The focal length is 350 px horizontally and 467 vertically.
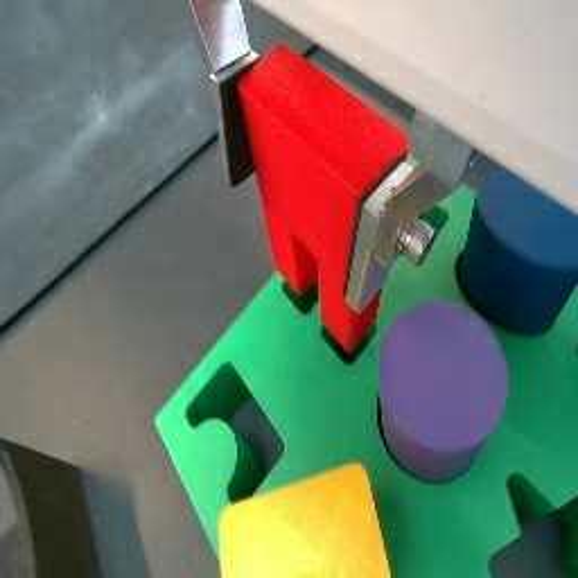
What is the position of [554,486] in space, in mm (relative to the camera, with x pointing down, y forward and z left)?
(68, 160, -125)

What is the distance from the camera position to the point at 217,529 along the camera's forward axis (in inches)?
7.54

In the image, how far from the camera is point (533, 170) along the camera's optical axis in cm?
6.2

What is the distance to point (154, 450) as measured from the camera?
0.907 feet

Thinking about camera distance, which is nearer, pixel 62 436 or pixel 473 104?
pixel 473 104

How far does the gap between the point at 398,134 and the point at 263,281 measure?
20.4 centimetres

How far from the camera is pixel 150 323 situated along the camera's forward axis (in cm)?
32.7

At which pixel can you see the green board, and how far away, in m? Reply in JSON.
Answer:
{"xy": [235, 373], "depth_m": 0.246}

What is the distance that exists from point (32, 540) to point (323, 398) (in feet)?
0.619

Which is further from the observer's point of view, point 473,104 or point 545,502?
point 545,502

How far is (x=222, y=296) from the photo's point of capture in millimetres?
316

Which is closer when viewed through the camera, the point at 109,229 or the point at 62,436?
the point at 62,436

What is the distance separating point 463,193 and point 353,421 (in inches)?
5.43

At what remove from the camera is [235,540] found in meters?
0.140

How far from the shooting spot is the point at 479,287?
191 mm

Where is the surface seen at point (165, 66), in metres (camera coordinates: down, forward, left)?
(-0.187, 0.391, 0.130)

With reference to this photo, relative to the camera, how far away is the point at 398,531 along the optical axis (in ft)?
0.555

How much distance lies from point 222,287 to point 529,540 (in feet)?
0.825
